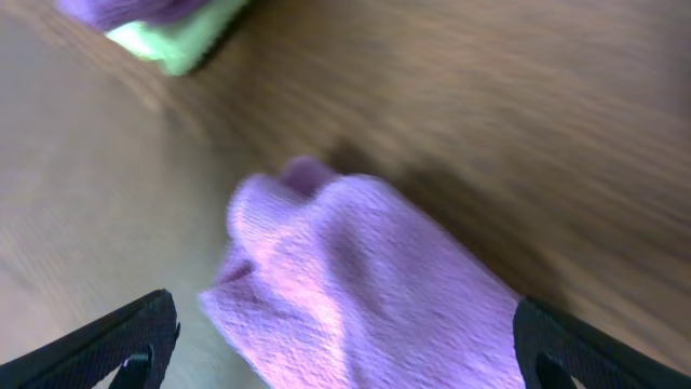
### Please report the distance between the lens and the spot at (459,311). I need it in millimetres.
134 mm

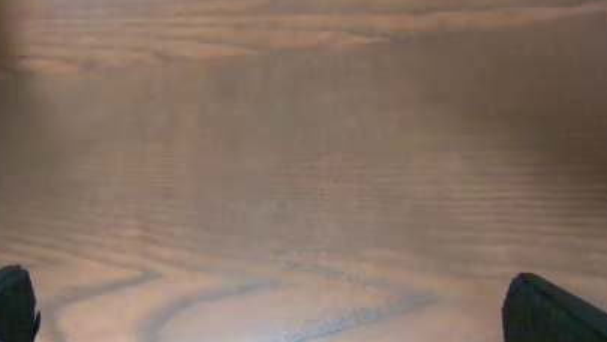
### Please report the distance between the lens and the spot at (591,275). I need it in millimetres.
284 mm

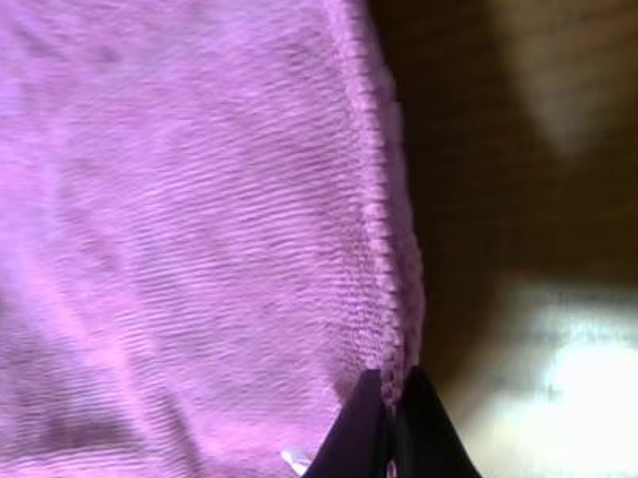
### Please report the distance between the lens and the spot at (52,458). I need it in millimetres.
201 mm

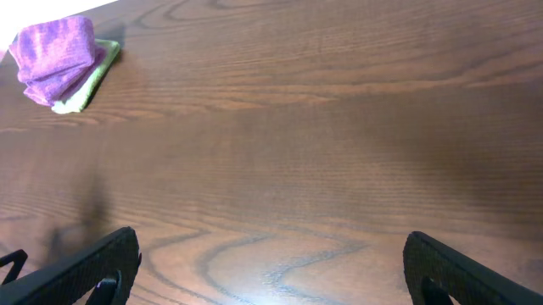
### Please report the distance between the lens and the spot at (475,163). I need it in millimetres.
279 mm

